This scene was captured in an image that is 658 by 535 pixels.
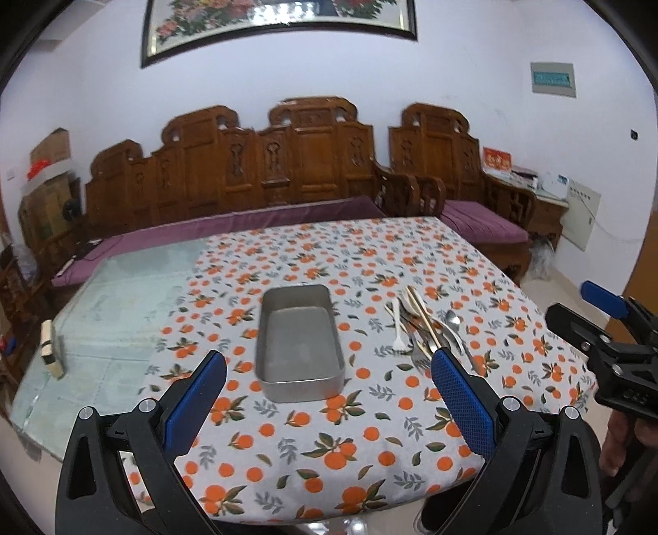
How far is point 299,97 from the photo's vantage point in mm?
1195

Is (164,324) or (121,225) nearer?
(164,324)

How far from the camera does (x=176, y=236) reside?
1132mm

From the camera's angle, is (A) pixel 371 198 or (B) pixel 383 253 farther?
(A) pixel 371 198

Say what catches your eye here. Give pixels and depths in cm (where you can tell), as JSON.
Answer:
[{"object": "orange-print tablecloth", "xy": [329, 449], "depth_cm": 26.7}, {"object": "glass table", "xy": [119, 313]}, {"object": "carved wooden sofa", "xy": [255, 173], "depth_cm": 133.6}, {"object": "small block", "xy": [52, 350]}, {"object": "empty grey metal tray", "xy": [299, 344], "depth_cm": 41.6}]

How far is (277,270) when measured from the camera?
24.17 inches

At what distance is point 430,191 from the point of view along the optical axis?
1.021 meters

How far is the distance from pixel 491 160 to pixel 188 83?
2.117 meters

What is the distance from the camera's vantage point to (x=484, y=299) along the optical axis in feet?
1.628

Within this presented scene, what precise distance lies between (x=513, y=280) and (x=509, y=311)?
1.038 metres

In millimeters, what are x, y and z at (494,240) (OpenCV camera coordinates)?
(807, -191, 1026)

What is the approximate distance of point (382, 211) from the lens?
1281 mm

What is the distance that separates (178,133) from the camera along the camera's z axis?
1162mm

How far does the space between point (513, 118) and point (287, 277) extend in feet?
7.026

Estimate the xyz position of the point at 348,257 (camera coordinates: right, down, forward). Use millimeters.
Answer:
(53, -58, 656)

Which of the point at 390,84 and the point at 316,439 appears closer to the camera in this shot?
the point at 316,439

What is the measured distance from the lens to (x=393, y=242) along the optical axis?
0.732 meters

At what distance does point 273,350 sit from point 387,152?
4.770ft
